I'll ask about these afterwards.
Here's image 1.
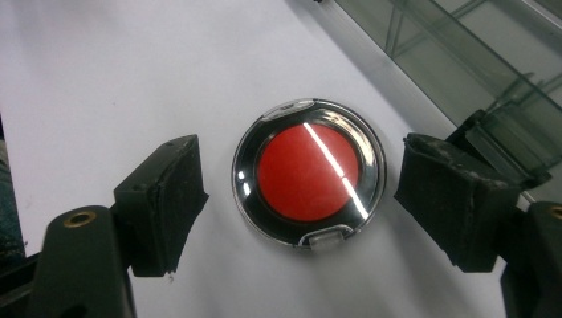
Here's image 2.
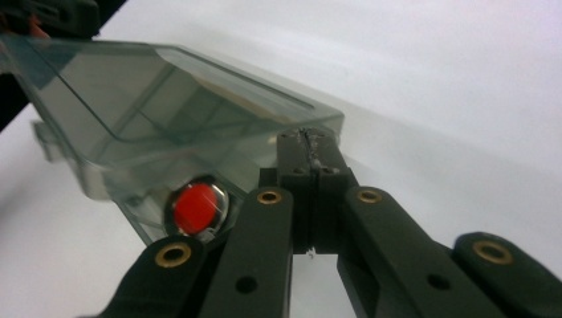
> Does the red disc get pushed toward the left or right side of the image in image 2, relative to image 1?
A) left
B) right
A
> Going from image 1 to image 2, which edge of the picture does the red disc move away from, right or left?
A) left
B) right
B
